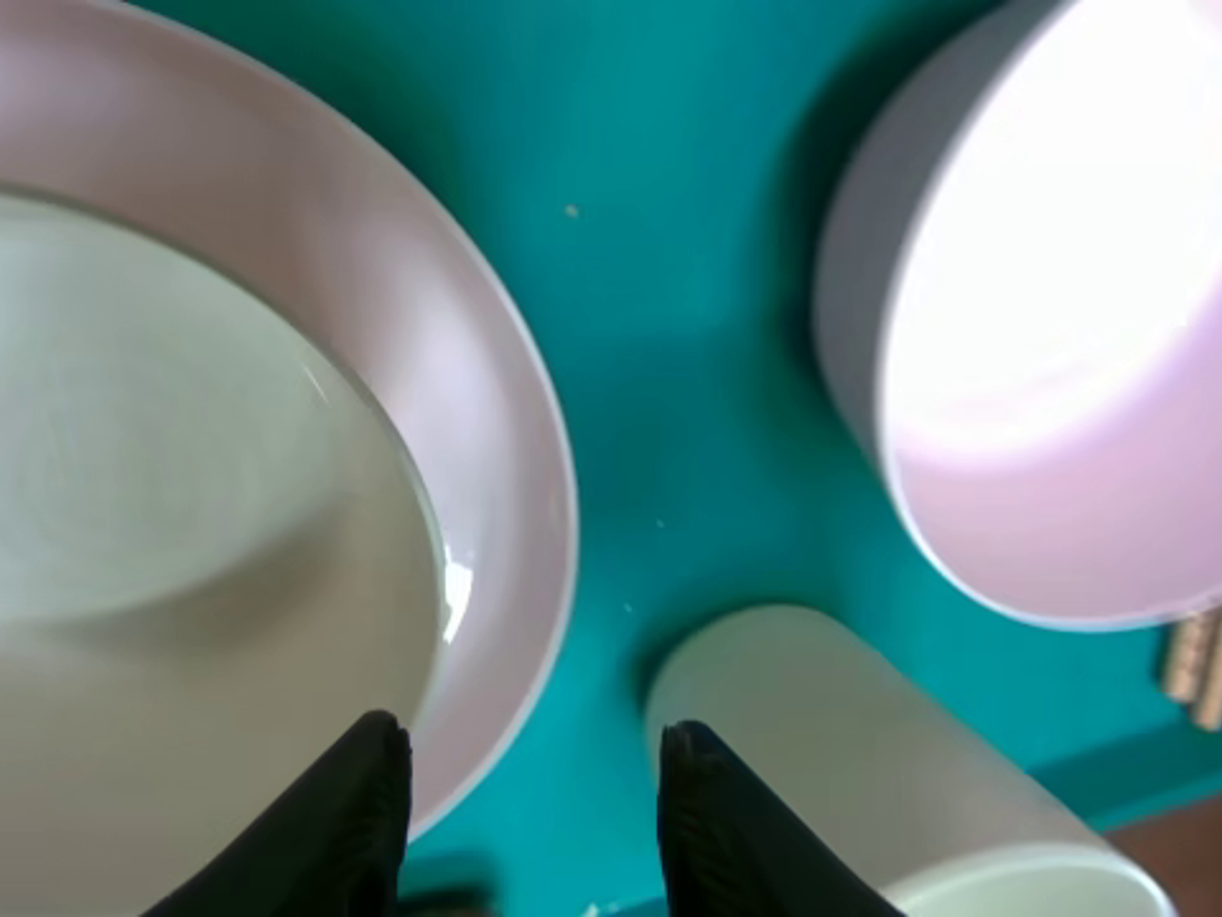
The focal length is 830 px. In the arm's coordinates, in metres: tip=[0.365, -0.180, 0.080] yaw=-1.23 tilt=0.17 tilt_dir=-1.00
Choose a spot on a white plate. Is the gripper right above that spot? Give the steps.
White plate: at (67, 100)
Where the gripper would land: (469, 479)
Offset right in the picture ≈ -0.062 m
Offset up in the picture ≈ 0.069 m
Picture right, in the arm's axes = (cos(yaw), sin(yaw)) = (cos(-1.23), sin(-1.23)) = (0.334, -0.942)
Picture up, in the arm's axes = (-sin(yaw), cos(yaw)) = (0.942, 0.334)
Move = offset right × picture right + offset up × picture up = -0.062 × (0.334, -0.942) + 0.069 × (0.942, 0.334) = (0.044, 0.081) m
Target = tip + move = (0.365, -0.180) + (0.044, 0.081) = (0.409, -0.099) m
Distance to move = √(0.044² + 0.081²) = 0.092 m
Lined up (within 0.02 m)? 0.092 ≥ 0.02, so no
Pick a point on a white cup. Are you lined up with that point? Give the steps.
White cup: at (938, 824)
Where the gripper would land: (469, 479)
Offset right in the picture ≈ 0.066 m
Offset up in the picture ≈ -0.034 m
Picture right, in the arm's axes = (cos(yaw), sin(yaw)) = (cos(-1.23), sin(-1.23)) = (0.334, -0.942)
Picture up, in the arm's axes = (-sin(yaw), cos(yaw)) = (0.942, 0.334)
Move = offset right × picture right + offset up × picture up = 0.066 × (0.334, -0.942) + (-0.034) × (0.942, 0.334) = (-0.010, -0.074) m
Target = tip + move = (0.365, -0.180) + (-0.010, -0.074) = (0.355, -0.254) m
Distance to move = √((-0.010)² + (-0.074)²) = 0.075 m
Lined up (within 0.02 m)? 0.075 ≥ 0.02, so no
